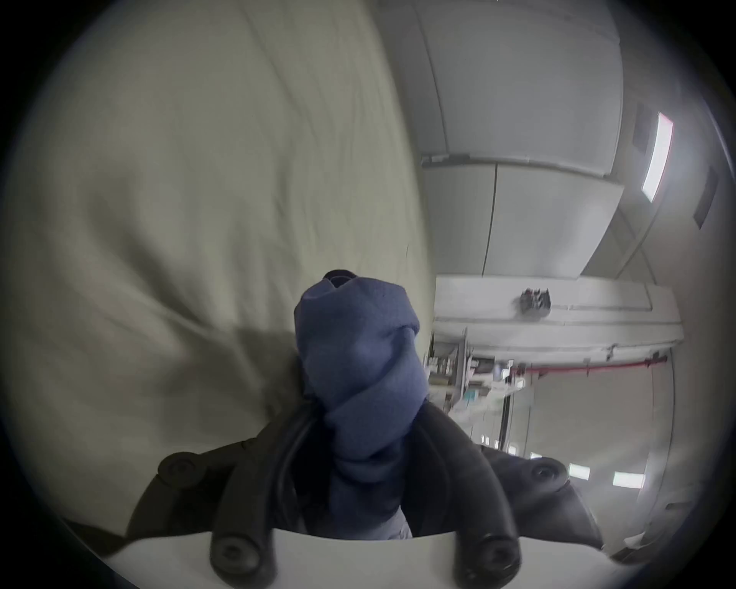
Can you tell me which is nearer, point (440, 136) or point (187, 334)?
point (187, 334)

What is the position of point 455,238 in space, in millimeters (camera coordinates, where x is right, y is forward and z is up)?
(725, 1679, 475)

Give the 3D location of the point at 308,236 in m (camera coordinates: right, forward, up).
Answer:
(-0.052, 0.180, 0.052)

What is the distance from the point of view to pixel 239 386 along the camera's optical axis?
12.0 centimetres

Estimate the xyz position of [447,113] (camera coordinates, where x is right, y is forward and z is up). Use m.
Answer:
(0.444, 0.882, 1.015)

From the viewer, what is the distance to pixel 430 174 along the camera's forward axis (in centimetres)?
124.7

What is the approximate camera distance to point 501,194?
1.207 metres

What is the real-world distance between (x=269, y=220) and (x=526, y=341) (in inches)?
120.97

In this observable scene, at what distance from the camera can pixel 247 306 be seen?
12.8 cm

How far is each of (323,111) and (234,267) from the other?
0.180 metres

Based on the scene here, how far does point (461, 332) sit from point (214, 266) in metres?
2.695

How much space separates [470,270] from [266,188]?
2.129m

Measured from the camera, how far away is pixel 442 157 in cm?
112.9

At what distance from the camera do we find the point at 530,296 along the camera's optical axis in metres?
2.196

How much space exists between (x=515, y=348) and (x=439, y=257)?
1.680m

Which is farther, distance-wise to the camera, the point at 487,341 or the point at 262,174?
the point at 487,341

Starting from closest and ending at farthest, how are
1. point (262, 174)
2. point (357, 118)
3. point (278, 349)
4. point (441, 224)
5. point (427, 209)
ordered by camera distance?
point (262, 174) < point (278, 349) < point (357, 118) < point (427, 209) < point (441, 224)

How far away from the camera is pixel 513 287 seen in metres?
2.474

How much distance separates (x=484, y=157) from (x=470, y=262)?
1026 millimetres

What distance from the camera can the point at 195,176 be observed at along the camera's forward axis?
80 mm

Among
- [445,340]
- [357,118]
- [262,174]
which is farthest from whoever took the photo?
[445,340]

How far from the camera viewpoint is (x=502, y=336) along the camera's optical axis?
2.352 m
